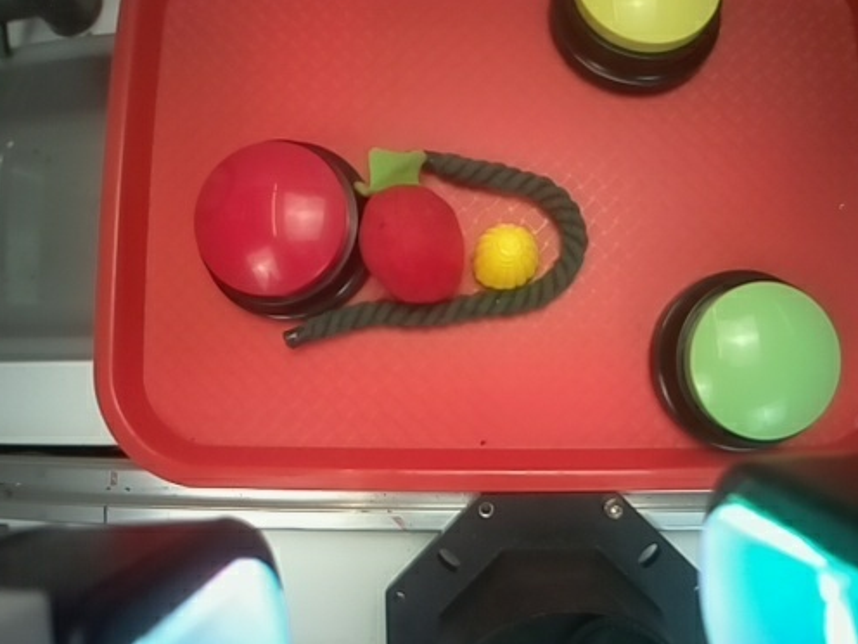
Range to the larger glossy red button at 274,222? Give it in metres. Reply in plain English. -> Along the camera's viewing axis, the larger glossy red button at 274,222 is 0.245 m out.
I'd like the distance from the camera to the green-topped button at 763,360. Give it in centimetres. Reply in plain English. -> The estimated depth of the green-topped button at 763,360 from the camera is 24.8 cm.
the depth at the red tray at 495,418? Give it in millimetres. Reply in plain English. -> The red tray at 495,418 has a depth from the camera of 281 mm.
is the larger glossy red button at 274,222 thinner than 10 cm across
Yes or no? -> Yes.
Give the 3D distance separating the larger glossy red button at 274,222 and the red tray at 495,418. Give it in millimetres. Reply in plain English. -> The distance of the larger glossy red button at 274,222 from the red tray at 495,418 is about 135 mm.
